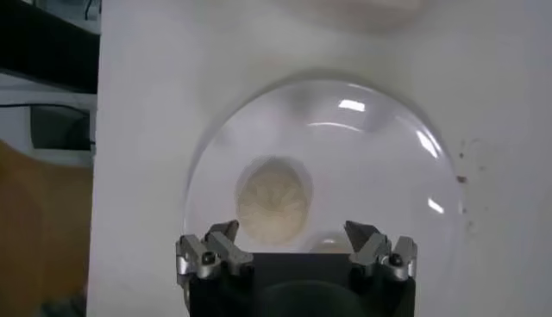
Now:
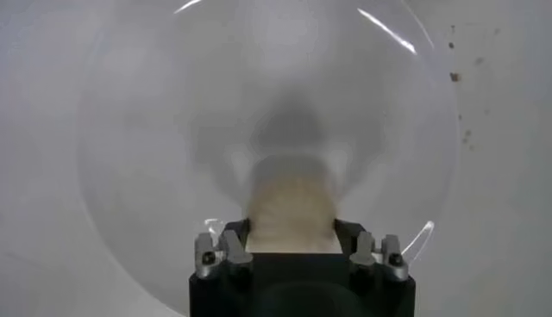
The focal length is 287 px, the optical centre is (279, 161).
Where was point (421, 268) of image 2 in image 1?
out of view
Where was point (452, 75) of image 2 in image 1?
[459, 177]
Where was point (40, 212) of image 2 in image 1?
[149, 257]
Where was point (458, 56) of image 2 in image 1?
[467, 164]
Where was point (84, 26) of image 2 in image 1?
[194, 125]
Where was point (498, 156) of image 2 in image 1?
[495, 242]
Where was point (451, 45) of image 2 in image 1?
[461, 155]
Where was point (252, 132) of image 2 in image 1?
[307, 211]
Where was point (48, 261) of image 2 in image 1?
[150, 295]
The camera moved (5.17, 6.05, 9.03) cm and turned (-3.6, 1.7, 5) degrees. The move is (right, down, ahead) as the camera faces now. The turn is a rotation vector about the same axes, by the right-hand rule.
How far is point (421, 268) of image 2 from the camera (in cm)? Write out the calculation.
In image 1: out of view, so can't triangulate
Depth: about 27.3 cm
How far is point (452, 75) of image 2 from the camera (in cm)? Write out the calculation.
In image 1: (459, 177)
Lens distortion: small
Corrected for the turn = (459, 177) rotated by (3.6, -1.7, -5) degrees = (447, 144)
Parallax in y = 144 - 75 = 69 px
Pixels from centre = 144 - 161 = -17 px
Depth = (focal length * move down - pixels from centre * move ahead) / parallax = (287 * 6.05 - (-17) * 9.03) / 69 = (1736.35 - (-153.51)) / 69 = 1889.86 / 69 = 27.4 cm
